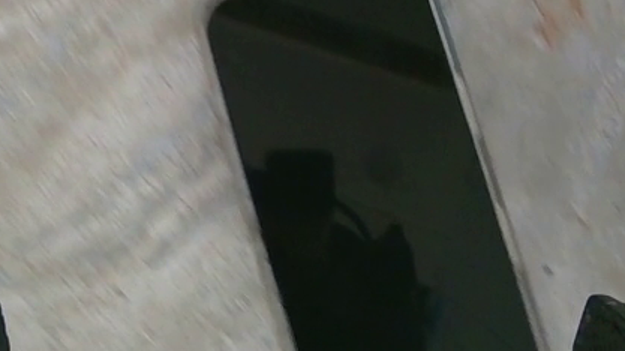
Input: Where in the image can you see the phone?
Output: (372, 203)
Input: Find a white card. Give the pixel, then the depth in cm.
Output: not found
